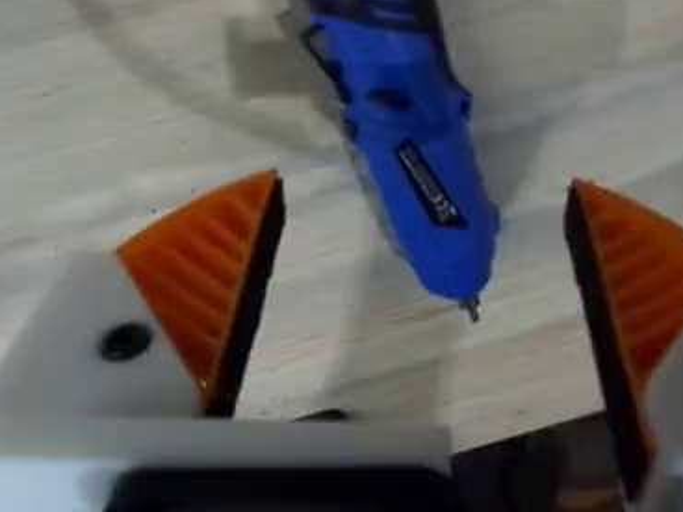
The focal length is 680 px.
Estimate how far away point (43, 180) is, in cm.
30.0
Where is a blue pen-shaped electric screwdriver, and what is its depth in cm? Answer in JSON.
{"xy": [372, 38], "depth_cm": 26.1}
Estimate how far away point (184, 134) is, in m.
0.303
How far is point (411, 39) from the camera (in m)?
0.264
